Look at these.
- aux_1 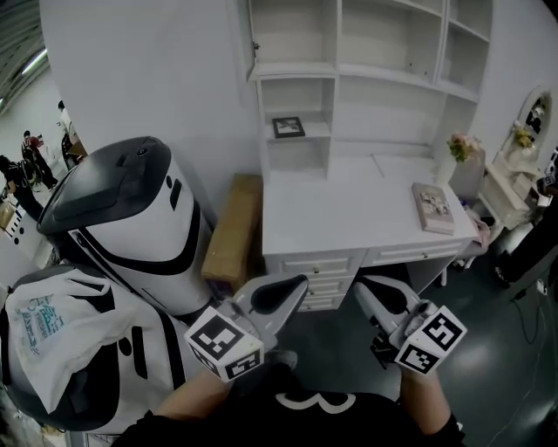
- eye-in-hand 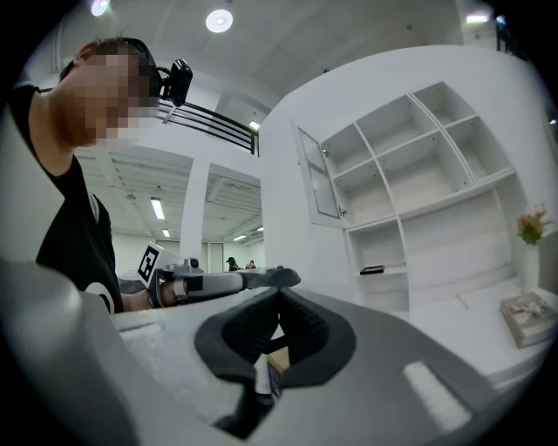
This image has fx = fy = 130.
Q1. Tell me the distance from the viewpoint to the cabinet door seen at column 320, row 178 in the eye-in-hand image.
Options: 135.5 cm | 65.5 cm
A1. 65.5 cm

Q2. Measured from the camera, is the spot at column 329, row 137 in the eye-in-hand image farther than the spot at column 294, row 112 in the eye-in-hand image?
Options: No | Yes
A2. No

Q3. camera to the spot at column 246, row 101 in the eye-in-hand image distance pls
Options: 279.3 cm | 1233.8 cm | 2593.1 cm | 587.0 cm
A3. 279.3 cm

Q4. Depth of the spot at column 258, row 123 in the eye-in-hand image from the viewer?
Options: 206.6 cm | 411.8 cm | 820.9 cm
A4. 411.8 cm

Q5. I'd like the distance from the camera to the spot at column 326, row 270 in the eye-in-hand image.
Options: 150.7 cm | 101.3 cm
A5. 101.3 cm

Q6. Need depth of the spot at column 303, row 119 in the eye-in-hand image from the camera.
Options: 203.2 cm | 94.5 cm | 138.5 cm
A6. 138.5 cm

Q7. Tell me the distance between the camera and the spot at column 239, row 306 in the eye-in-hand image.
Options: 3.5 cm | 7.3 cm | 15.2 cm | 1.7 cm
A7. 7.3 cm

